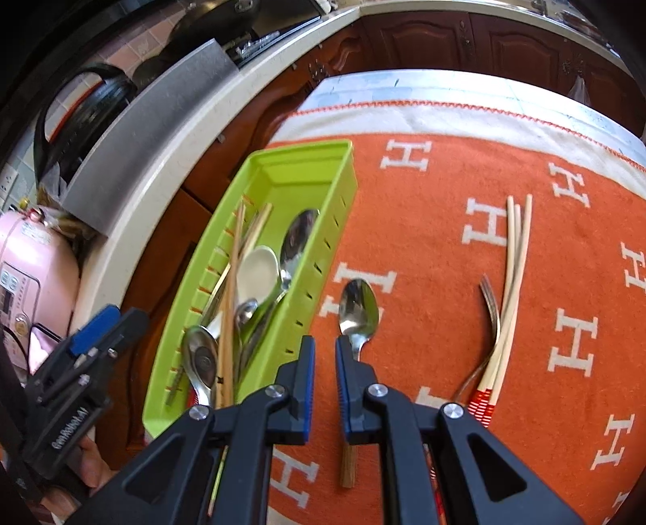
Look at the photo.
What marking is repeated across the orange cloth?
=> The orange cloth has white letter H shapes repeated across it.
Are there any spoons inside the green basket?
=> Yes, there are several spoons in the green basket.
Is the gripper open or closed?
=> The gripper is open, with a gap between its two jaws.
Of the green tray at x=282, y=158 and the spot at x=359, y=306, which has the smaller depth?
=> The spot at x=359, y=306
